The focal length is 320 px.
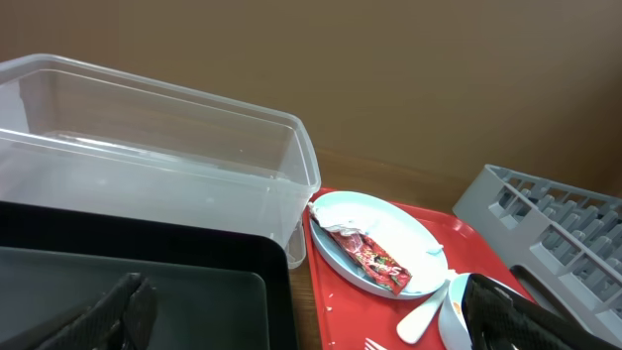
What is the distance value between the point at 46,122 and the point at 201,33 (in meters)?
0.259

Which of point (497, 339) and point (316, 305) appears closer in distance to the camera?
point (497, 339)

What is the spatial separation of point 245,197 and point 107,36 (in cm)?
41.2

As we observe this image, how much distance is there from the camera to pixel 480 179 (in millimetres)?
551

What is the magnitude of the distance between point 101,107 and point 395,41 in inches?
18.70

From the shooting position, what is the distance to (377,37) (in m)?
0.567

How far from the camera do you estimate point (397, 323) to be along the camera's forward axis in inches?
12.65

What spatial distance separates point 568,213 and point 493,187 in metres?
0.248

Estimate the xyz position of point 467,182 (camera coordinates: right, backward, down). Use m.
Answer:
(0.368, -0.752, 0.019)

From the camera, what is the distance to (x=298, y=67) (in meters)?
0.572

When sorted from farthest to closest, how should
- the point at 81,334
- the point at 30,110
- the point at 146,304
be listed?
1. the point at 30,110
2. the point at 146,304
3. the point at 81,334

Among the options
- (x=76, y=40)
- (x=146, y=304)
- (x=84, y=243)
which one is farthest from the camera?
(x=76, y=40)

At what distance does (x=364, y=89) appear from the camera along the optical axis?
2.006 feet

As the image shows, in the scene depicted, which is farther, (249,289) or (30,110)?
(30,110)

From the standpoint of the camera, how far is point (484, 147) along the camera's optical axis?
0.722m

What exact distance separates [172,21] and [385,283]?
1.622ft

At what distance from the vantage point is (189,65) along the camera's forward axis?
0.543 m

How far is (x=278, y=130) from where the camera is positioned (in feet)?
1.455

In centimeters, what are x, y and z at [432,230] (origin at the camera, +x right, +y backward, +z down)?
(19.0, -50.2, 8.7)

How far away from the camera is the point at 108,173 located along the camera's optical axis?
25.3 cm

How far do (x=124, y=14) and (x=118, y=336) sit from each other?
0.557 meters

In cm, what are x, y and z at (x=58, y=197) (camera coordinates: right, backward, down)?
(-21.1, -26.5, 1.9)
